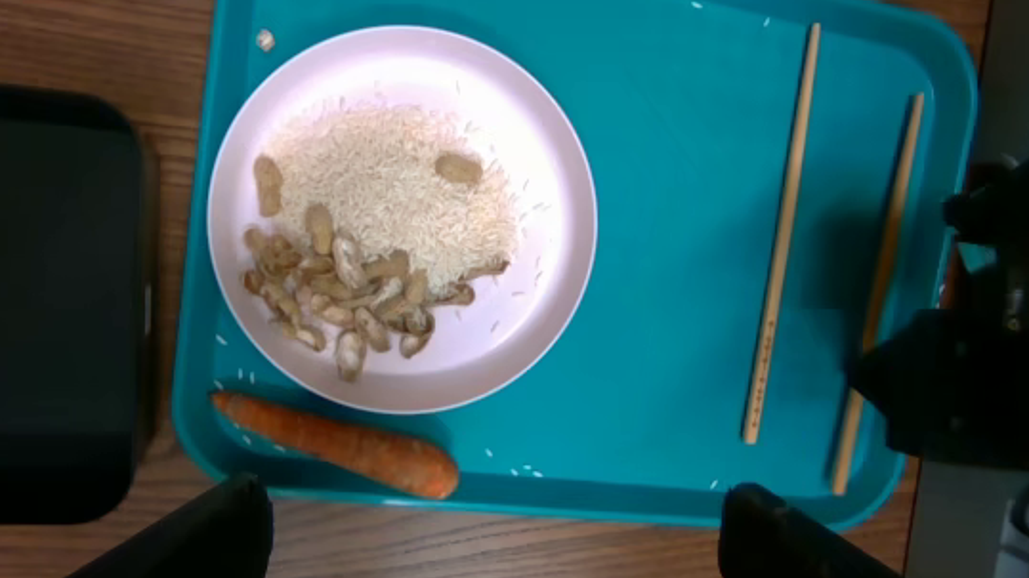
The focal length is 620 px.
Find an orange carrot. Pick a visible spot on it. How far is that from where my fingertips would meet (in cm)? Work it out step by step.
Where the fingertips would meet: at (492, 507), depth: about 9.5 cm
Orange carrot: at (401, 460), depth: about 30.3 cm
Ahead = object depth - fingertip depth = 30.3 - 9.5 = 20.8 cm
Right of the fingertips: about -4.6 cm
Down from the fingertips: about 5.1 cm
Distance = sqrt(ahead^2 + right^2 + down^2) = sqrt(20.8^2 + (-4.6)^2 + 5.1^2) = 21.9 cm
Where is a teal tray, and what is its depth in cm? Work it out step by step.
Location: (655, 31)
Opposite edges: (194, 199), (944, 258)
Apparent span = sqrt((944 - 194)^2 + (258 - 199)^2) = 752 px
True span: about 41.1 cm
Distance from the camera = focal length * true span / apparent span = 620 * 41.1 / 752 = 33.9 cm
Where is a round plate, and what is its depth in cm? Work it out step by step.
Location: (401, 65)
Opposite edges: (209, 220), (596, 220)
Apparent span = 596 - 209 = 387 px
True span: about 18.7 cm
Distance from the camera = focal length * true span / apparent span = 620 * 18.7 / 387 = 30.0 cm
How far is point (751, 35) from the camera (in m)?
0.340
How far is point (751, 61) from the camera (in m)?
0.342
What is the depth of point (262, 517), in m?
0.094
